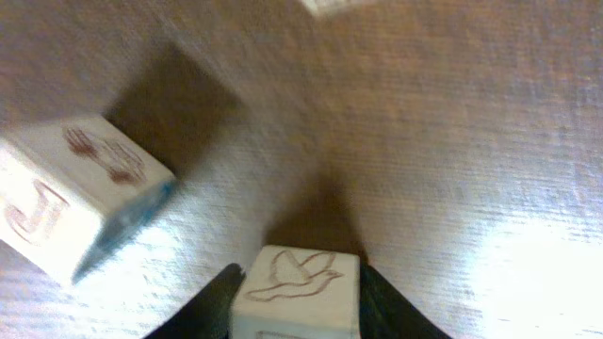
* **point (98, 35) depth value (inches):** 3.6
* **est. distance point (557, 152) to point (521, 49) (inches):** 1.1
* **point (557, 152) depth from viewpoint (inches):** 3.0
* **point (584, 90) z distance from camera (inches):** 2.8
* **3D dist point (136, 208) to point (584, 90) (inches):** 4.6
* **estimated depth of point (521, 49) (inches):** 2.8
* **point (135, 169) depth (inches):** 3.4
* **point (136, 208) depth (from camera) (inches):** 3.3
